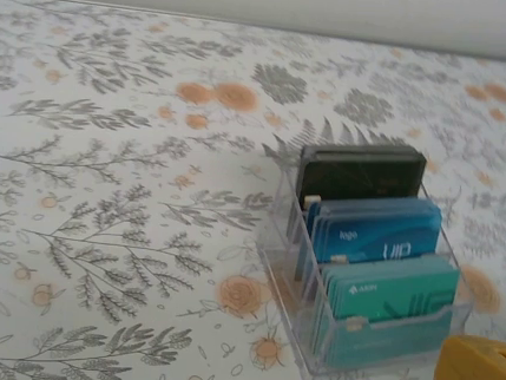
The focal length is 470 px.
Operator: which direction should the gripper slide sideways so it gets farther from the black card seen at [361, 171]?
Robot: left
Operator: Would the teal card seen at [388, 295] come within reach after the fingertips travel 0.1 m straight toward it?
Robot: No.
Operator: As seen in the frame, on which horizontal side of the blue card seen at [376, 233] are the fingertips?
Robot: left
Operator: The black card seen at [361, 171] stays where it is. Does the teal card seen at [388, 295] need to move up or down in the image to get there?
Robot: up
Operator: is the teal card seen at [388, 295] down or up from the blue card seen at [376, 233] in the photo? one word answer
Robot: down
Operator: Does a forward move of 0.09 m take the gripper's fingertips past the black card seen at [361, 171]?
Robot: No.
